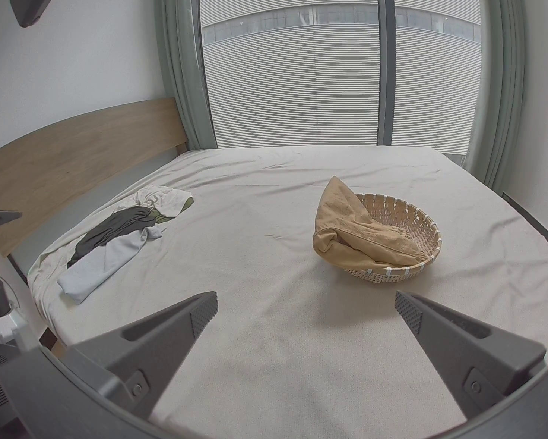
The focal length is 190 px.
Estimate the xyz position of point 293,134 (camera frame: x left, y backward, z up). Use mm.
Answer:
(-137, -1387, 650)

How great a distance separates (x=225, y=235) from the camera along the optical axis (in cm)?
56.8

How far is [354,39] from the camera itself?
899 mm

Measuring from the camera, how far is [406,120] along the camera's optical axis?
3.361ft

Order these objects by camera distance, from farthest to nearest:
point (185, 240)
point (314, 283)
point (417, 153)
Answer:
point (417, 153), point (185, 240), point (314, 283)

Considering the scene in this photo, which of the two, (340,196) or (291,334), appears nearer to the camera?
(291,334)

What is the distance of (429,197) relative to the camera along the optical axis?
0.55 metres

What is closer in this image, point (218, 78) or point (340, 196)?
point (340, 196)

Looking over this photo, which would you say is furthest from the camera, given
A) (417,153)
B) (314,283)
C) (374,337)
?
(417,153)

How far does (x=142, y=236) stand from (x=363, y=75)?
1.54 metres

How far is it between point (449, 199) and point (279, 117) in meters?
1.24

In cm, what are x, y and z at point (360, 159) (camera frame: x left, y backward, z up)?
(-46.7, -94.4, 32.3)

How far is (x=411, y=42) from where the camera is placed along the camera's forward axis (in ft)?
2.38

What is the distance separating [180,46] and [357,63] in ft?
4.27

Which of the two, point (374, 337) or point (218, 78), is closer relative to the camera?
point (374, 337)

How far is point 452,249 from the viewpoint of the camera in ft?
1.15

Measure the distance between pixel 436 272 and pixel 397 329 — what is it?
163mm

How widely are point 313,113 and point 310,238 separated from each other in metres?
1.14

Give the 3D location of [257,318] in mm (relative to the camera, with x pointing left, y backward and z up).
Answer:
(35, -345, -183)

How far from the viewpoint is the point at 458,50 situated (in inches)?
23.96

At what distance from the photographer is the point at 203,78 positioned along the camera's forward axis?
1.27 meters

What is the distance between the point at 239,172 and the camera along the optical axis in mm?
959

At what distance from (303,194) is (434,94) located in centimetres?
122.4
